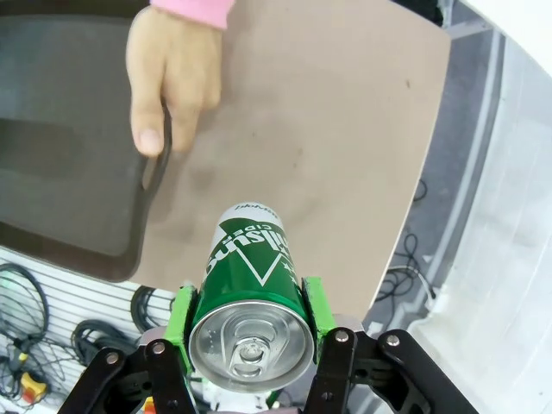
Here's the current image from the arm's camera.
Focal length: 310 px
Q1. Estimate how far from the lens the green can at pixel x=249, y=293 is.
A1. 11.1 centimeters

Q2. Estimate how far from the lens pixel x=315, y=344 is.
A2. 11.2 centimeters

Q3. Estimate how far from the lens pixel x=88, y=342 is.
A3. 64.3 centimeters

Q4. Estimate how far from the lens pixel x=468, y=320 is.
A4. 137.4 centimeters

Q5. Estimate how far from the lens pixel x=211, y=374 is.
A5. 11.3 centimeters

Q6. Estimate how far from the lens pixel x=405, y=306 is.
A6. 169.5 centimeters

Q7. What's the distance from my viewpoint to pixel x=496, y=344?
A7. 113.9 centimeters

